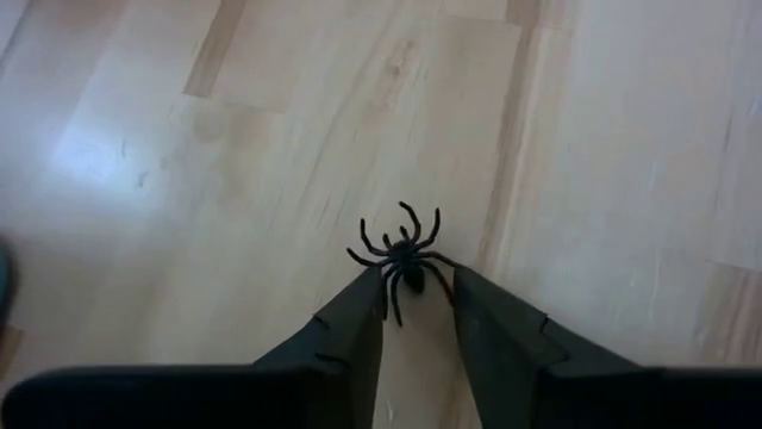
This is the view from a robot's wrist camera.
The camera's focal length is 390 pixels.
**Question:** how much do we translate the arm in the plane at right angles to the fingers to target the spindly black spider
[centimetres] Use signs: + is right and down.
**Answer:** (-0.5, -0.6)

**Question:** How far does the TCP still need to travel forward to reach the level of the spindly black spider (centimetres)?
**Answer:** 0.6

